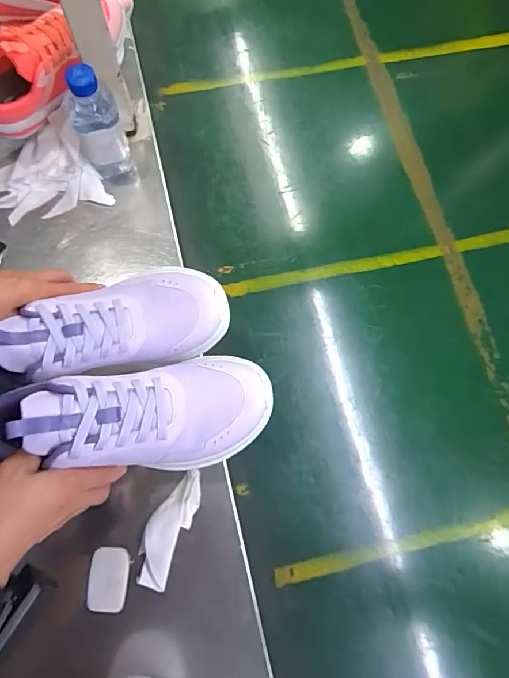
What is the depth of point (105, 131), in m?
0.520
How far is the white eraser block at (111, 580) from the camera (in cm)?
47.7
